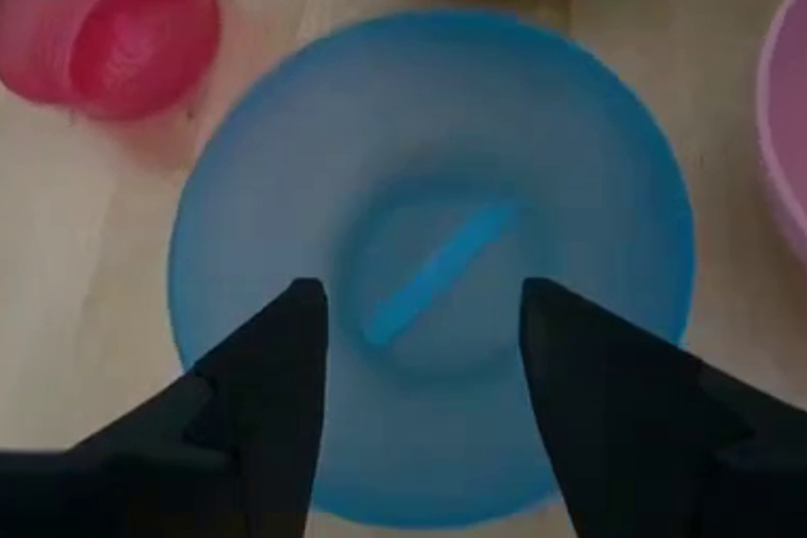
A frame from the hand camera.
**Distance of the pale blue bowl at <431, 261> from the gripper fingertips? Answer in mm.**
168 mm

